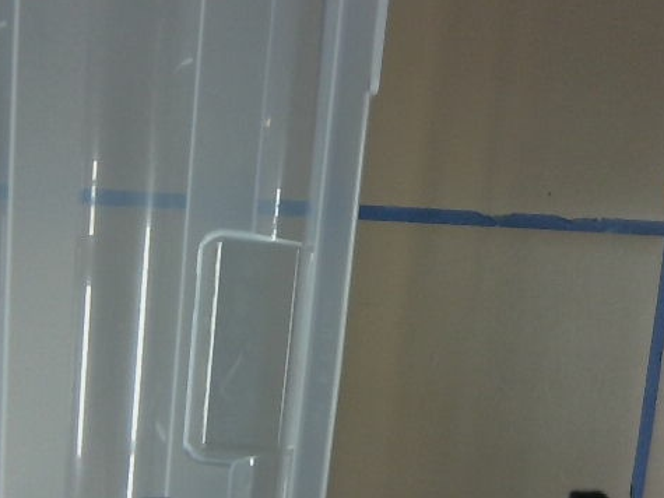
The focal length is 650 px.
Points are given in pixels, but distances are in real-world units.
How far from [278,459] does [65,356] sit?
158mm

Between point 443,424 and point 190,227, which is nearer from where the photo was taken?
point 190,227

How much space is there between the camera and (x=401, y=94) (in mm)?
419

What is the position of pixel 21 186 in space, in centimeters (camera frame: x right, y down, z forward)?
(-19.4, -3.9, 40.4)

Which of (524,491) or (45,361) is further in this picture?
(524,491)

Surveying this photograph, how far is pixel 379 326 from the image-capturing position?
435mm

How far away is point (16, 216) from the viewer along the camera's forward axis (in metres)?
0.405

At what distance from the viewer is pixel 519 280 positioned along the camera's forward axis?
1.443 ft

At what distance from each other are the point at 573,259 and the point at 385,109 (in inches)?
6.39

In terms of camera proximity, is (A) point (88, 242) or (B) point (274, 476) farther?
(B) point (274, 476)

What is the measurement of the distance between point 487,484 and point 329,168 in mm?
247

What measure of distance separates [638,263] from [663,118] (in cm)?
9.7

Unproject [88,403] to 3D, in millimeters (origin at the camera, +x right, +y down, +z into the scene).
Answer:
(-161, 102, 423)

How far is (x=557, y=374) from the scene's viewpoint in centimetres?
45.0

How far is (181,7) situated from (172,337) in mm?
207

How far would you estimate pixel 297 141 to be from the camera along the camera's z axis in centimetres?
41.6

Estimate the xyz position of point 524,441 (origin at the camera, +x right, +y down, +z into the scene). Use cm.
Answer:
(13.5, 13.5, 45.4)

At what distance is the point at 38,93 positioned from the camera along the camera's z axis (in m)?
0.398

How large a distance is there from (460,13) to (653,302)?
0.235m

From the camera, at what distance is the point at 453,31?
0.417 metres

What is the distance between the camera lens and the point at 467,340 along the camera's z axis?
0.442 m
